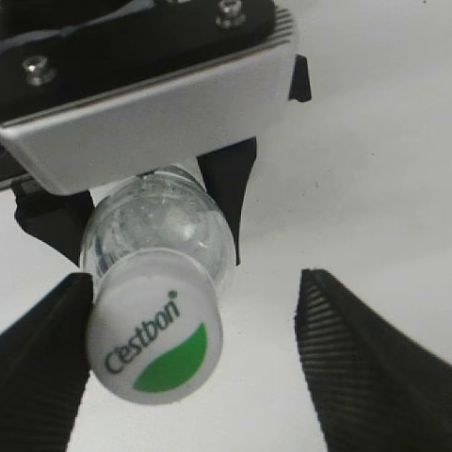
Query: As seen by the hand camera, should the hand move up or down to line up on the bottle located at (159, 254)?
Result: up
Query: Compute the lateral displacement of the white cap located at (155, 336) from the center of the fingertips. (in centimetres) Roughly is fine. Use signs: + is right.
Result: -1
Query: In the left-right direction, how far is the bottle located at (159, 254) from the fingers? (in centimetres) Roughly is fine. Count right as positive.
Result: -1
